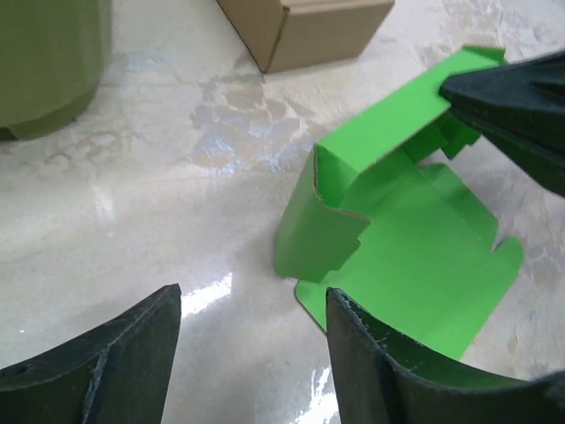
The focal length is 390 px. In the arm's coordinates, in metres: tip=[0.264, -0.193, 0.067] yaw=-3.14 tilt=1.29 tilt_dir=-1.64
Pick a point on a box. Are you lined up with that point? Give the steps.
Box: pixel (290, 31)
Going straight down, the gripper lands at: (228, 324)
Offset right in the image: about 0.023 m
Offset up in the image: about 0.175 m
Image right, in the arm's axes = (cos(yaw), sin(yaw)) = (cos(-3.14), sin(-3.14)) = (-1.000, -0.002)
Image up, in the arm's axes = (-sin(yaw), cos(yaw)) = (0.002, -1.000)
Move = offset right * image right + offset up * image up = 0.023 * (-1.000, -0.002) + 0.175 * (0.002, -1.000) = (-0.023, -0.175) m
New position = tip + move = (0.264, -0.193) + (-0.023, -0.175) = (0.241, -0.368) m
Distance to move = sqrt((-0.023)^2 + (-0.175)^2) = 0.177 m
Lined up (within 0.02 m)? 0.177 >= 0.02, so no
